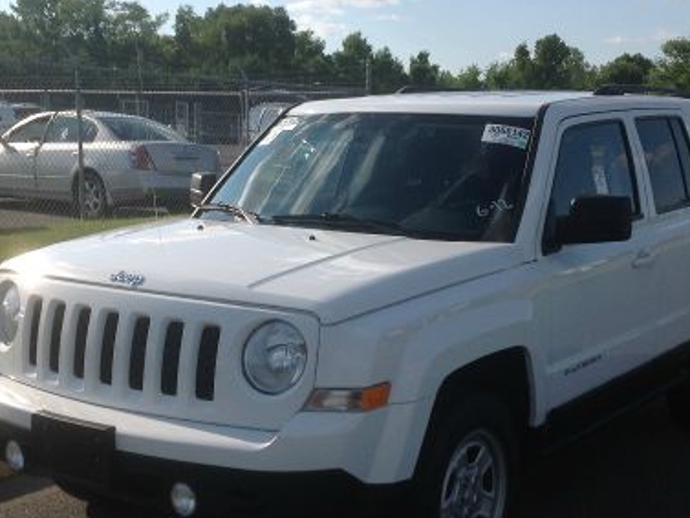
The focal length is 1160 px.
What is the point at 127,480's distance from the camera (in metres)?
3.86

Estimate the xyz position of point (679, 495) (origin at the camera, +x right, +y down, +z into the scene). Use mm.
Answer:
(1661, 1169, 5647)

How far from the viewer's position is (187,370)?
3.86 metres

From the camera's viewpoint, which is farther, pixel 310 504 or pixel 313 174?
pixel 313 174

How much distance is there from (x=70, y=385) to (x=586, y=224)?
212 cm

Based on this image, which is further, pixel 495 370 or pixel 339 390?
pixel 495 370

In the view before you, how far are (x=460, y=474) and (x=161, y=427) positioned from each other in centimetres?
116

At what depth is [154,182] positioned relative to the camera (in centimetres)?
1551

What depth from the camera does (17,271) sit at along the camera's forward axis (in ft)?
15.0

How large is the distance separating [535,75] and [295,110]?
61.1 m

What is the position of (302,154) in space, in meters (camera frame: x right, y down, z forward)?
(-0.20, -0.50, 5.59)

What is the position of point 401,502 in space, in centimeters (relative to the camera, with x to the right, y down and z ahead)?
(19, 81, 384)

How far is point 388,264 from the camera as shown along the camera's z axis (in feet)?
13.8

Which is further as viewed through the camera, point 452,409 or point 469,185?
point 469,185

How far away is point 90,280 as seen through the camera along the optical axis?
13.9ft

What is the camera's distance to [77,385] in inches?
163

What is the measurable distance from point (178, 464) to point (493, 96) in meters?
2.82

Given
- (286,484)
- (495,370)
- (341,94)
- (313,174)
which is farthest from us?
(341,94)

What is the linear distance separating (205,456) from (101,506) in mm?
1746

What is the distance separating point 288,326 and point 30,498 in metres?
2.30

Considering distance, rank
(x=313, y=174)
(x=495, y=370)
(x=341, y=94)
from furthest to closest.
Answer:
(x=341, y=94), (x=313, y=174), (x=495, y=370)

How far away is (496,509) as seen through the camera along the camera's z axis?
4.46 metres

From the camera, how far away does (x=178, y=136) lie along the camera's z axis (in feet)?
54.9
